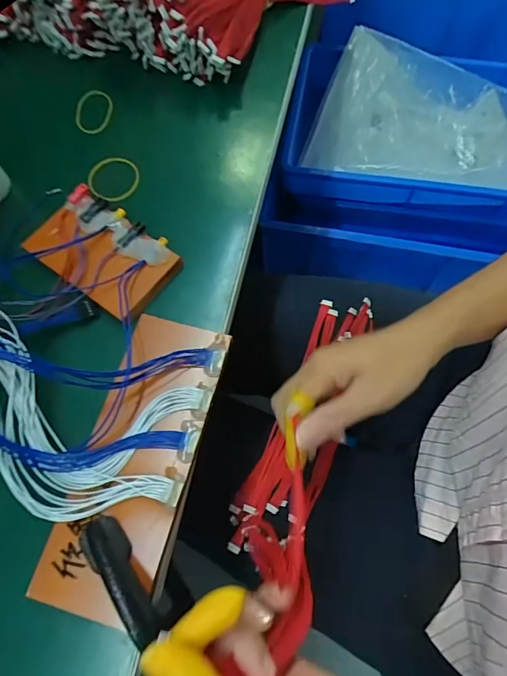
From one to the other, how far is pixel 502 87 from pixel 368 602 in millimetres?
852

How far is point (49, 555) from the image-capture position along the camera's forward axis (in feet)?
0.90

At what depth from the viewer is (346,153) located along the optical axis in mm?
746

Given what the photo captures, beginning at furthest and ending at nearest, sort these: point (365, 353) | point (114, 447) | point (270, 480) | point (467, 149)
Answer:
point (467, 149)
point (270, 480)
point (365, 353)
point (114, 447)

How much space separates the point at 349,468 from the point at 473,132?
2.118ft

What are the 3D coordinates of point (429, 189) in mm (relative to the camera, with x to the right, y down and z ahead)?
(276, -232, 674)

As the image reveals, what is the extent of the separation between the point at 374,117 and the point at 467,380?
0.51 meters

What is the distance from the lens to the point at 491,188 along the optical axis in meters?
0.65

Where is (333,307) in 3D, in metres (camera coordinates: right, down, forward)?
(0.085, -0.032, 0.458)

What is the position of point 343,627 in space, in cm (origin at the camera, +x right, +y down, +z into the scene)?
(8.2, 26.4, 39.2)

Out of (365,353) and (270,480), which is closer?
(365,353)

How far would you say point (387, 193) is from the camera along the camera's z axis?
70.1 cm

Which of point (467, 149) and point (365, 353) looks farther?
point (467, 149)

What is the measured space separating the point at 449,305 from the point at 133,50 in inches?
15.91

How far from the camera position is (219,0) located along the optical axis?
41.2 cm

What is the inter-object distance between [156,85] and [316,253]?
1.293 ft

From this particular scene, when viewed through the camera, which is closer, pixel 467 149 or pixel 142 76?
pixel 142 76

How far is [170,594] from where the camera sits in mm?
359

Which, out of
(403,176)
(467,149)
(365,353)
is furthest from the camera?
(467,149)

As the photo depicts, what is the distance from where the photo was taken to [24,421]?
0.30 metres

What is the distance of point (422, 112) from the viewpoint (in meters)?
0.72

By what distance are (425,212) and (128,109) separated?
1.670ft

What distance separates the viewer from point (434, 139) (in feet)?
2.42
